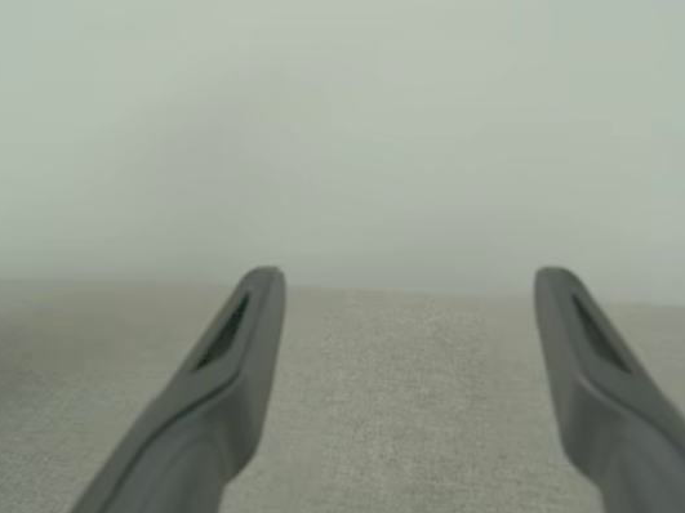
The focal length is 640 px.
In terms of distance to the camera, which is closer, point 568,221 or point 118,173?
point 568,221

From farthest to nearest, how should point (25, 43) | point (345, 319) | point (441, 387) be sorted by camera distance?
point (25, 43)
point (345, 319)
point (441, 387)

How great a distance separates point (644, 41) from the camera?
0.508 metres

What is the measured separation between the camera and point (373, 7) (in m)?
0.554

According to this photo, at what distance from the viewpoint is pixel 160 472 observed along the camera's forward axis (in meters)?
0.072

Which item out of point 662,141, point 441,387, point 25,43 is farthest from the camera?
point 25,43

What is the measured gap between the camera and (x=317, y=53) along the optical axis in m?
0.585

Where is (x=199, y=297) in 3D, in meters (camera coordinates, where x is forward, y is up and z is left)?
(0.516, -0.032, 0.114)

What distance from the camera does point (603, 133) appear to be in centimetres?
55.0

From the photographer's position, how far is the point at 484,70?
0.553 m

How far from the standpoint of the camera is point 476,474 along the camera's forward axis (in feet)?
0.996

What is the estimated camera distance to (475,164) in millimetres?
594

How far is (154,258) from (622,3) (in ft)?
1.806

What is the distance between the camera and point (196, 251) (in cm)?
72.0

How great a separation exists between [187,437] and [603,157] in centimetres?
55.9

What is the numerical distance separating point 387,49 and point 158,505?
1.793 ft

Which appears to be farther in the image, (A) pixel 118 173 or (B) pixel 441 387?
(A) pixel 118 173

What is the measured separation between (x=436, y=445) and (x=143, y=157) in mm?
486

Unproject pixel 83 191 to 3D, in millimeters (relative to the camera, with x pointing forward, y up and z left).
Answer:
(724, 73, 287)

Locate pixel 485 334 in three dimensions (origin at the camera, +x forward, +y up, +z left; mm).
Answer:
(419, -52, -97)

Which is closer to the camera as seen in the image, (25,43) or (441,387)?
(441,387)

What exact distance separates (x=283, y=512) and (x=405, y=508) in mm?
57

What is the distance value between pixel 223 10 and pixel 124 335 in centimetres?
31.6
